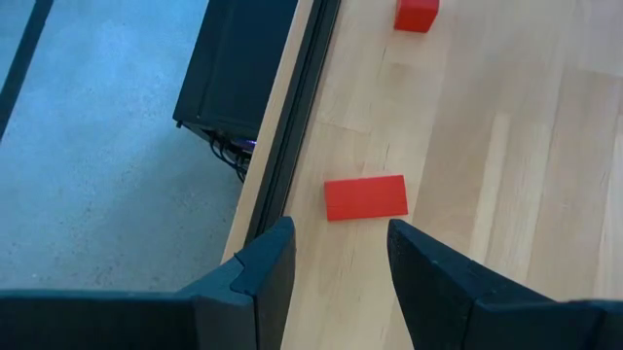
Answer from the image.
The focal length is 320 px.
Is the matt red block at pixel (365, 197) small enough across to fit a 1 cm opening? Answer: no
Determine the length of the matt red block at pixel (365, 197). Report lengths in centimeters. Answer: 6.1 cm
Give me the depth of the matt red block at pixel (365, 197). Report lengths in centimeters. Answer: 23.7 cm
